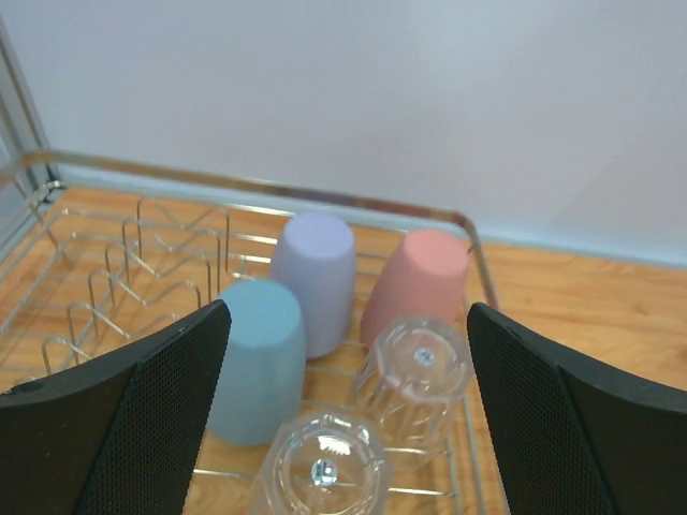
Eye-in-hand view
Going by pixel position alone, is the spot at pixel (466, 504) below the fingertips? Yep.
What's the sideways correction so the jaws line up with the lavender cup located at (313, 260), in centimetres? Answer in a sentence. To line the gripper up with the lavender cup located at (313, 260), it needs to move 2.5 centimetres to the left.
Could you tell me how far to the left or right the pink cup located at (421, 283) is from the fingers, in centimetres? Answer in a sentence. The lateral move that lines the hand up with the pink cup located at (421, 283) is 5.3 centimetres to the right.
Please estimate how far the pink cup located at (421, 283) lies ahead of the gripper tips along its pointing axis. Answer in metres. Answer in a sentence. Depth-wise, along the approach, the pink cup located at (421, 283) lies in front of the fingers by 0.108 metres.
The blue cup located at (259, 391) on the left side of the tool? Yep.
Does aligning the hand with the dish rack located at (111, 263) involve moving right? Nope.
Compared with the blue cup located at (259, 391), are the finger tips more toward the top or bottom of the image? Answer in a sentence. The finger tips are closer to the top edge than the blue cup located at (259, 391).
